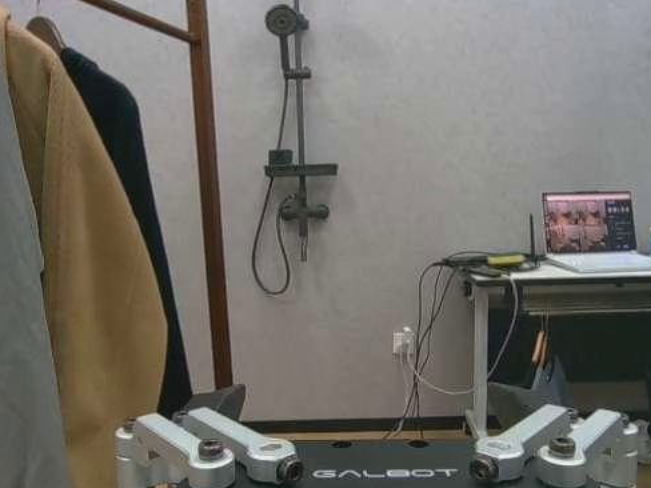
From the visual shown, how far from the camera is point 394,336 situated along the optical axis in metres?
1.76

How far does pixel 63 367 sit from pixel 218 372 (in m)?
0.67

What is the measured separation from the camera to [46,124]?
0.55m

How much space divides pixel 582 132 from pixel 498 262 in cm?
62.9

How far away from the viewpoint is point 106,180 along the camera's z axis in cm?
57.7

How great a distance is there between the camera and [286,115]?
1705 millimetres

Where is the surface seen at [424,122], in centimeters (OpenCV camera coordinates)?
(35.8, -43.7, 170.1)

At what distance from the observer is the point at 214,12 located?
5.519ft

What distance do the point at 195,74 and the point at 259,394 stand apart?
120.7cm

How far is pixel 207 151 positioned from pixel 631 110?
1525 millimetres

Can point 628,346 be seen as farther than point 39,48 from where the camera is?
Yes

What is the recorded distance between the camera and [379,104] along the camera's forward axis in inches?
66.88

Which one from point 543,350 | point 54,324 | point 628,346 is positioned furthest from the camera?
point 628,346

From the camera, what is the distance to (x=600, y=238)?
5.153ft

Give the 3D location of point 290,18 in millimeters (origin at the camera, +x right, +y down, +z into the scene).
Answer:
(-113, -728, 1541)

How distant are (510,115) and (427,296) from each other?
0.72m

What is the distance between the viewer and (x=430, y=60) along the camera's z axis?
1684 millimetres

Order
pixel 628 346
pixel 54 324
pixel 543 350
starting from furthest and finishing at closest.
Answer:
pixel 628 346 → pixel 543 350 → pixel 54 324

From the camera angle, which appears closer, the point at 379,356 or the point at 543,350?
the point at 543,350

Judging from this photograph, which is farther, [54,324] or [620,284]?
[620,284]

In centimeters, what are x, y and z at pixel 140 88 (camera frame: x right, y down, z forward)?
(-66.2, -55.6, 170.1)

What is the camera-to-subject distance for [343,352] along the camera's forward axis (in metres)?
1.77

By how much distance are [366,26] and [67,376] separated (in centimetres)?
153.3
